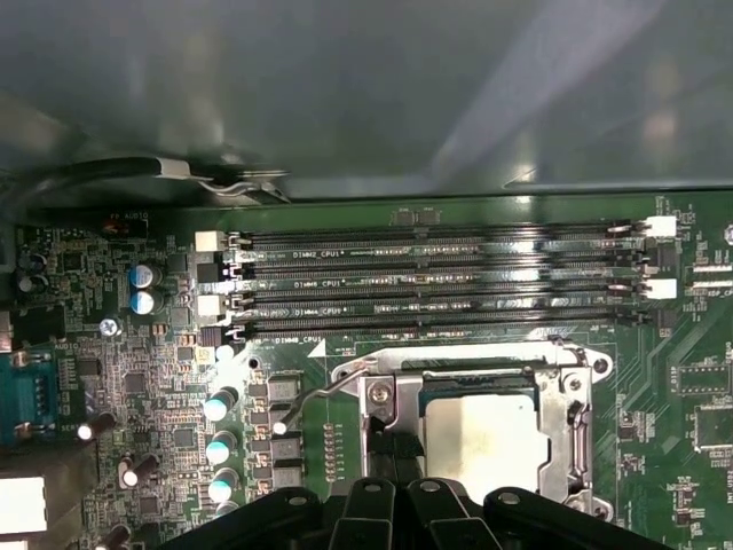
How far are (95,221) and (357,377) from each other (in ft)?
0.334

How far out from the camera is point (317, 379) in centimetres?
16.6

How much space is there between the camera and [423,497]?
10.8cm

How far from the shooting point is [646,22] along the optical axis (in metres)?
0.052

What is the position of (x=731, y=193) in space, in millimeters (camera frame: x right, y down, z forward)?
(137, -33, 168)

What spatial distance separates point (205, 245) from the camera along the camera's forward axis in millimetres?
145

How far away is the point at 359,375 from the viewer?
0.540 feet

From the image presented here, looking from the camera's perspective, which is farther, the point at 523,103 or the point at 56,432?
the point at 56,432

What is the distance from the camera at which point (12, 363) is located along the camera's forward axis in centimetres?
15.5

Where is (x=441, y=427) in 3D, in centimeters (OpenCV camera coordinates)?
(2.7, 5.2, 16.0)

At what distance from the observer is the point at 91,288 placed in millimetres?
162

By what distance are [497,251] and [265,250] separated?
8.3cm

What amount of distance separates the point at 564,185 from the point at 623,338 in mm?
63

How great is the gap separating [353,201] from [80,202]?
90 mm

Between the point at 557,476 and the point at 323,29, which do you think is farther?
the point at 557,476

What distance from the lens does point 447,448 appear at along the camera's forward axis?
0.527 feet

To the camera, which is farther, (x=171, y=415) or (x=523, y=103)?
(x=171, y=415)

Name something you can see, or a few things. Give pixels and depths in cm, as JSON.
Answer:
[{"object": "cpu", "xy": [480, 431], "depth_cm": 16.0}]
